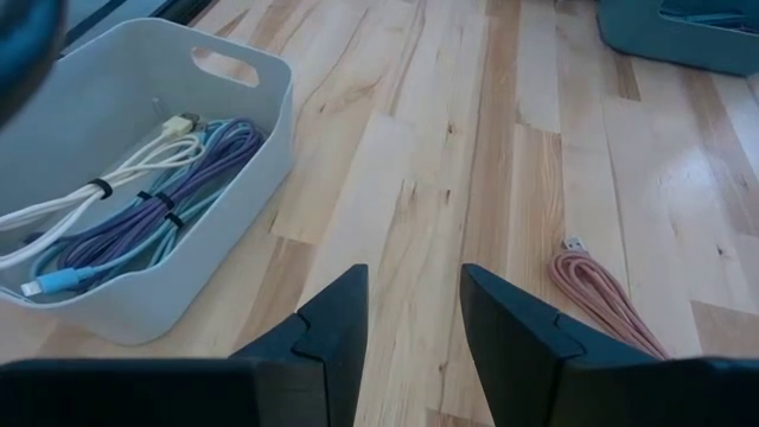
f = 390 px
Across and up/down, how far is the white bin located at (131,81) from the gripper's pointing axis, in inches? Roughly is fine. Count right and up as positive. -8, 2
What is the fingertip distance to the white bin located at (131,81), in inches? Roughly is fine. 12
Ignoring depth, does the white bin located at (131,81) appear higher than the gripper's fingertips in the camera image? yes
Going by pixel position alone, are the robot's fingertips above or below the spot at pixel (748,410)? above
